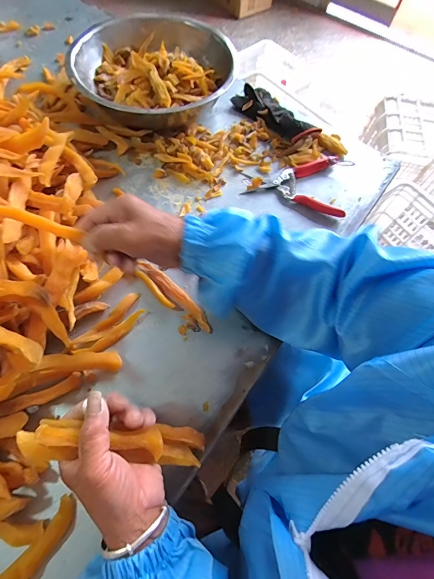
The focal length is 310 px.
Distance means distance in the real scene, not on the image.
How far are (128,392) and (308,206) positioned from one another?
40.3cm

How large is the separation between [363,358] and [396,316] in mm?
71

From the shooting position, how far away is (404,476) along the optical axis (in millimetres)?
186

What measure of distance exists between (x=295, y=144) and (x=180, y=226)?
1.231ft

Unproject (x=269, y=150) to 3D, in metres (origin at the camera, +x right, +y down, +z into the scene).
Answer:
(0.099, -0.263, 0.586)

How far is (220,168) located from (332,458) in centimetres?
47.4

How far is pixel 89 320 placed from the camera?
429mm

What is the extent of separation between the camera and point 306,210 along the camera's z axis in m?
0.531

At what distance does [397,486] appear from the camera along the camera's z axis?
0.616 ft

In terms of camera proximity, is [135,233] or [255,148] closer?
[135,233]

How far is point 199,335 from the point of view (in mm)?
429

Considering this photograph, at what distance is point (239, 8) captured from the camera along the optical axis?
85.58 inches

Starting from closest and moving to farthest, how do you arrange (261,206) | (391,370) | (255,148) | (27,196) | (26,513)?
(391,370) < (26,513) < (27,196) < (261,206) < (255,148)

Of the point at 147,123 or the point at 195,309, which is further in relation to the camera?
the point at 147,123

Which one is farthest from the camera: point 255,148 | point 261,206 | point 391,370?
point 255,148

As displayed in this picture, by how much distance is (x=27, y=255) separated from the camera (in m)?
0.386

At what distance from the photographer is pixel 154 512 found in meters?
0.282

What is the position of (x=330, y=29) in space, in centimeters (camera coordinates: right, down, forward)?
(77.0, -175.9, 210.4)

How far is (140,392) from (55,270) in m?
0.184

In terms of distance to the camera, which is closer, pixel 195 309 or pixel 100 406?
pixel 100 406

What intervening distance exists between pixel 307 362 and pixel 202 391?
0.178m

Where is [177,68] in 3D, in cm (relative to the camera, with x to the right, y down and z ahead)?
(-6.8, -38.3, 54.0)

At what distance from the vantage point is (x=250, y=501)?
0.349 meters
